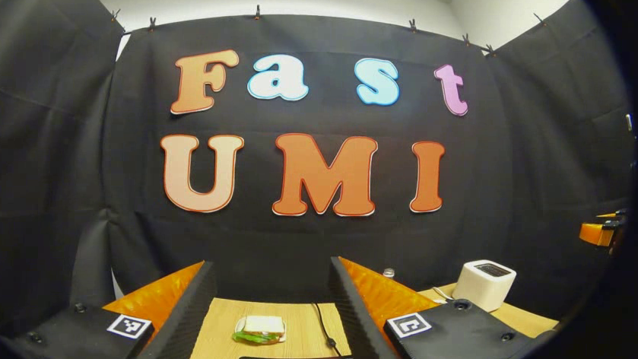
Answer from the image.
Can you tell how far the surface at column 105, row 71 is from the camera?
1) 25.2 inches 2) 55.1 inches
1)
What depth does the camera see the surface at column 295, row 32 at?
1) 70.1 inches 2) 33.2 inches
2)
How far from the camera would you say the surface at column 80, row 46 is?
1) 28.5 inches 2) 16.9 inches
2)
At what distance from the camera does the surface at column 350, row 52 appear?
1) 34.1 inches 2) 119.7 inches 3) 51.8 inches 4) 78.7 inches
1)
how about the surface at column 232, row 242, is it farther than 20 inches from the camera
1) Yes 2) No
1)
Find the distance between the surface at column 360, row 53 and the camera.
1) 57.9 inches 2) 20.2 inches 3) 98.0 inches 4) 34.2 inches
4)
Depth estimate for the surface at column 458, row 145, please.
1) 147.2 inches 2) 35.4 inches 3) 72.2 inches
2)
